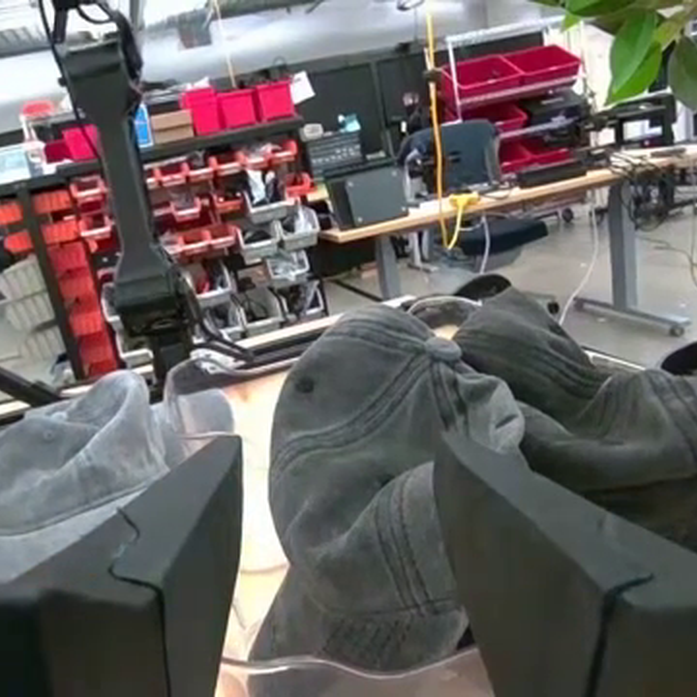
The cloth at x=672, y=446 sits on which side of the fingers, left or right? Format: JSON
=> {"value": "right"}
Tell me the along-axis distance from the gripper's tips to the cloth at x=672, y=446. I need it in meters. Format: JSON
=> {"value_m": 0.095}
